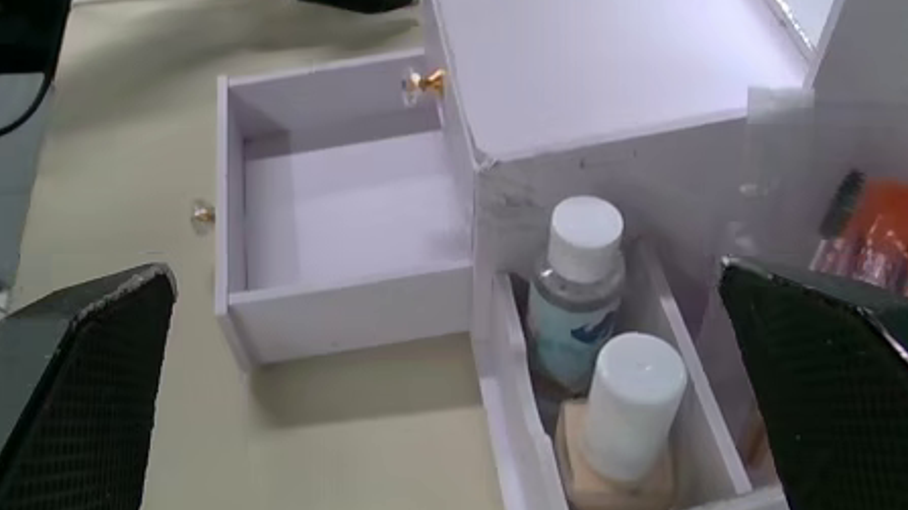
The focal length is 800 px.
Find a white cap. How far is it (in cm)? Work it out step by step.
Location: (636, 389)
Edge pixels: (590, 394), (671, 421)
Span in pixels = sqrt((671 - 590)**2 + (421 - 394)**2) = 85 px
Actual span ~ 2.2 cm
Distance from the camera = focal length * actual span / span in pixels = 800 * 2.2 / 85 = 20.7 cm
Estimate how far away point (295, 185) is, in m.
0.411
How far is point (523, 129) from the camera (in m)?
0.277
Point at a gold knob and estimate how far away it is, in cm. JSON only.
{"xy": [204, 212], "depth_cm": 38.2}
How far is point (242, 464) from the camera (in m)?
0.330
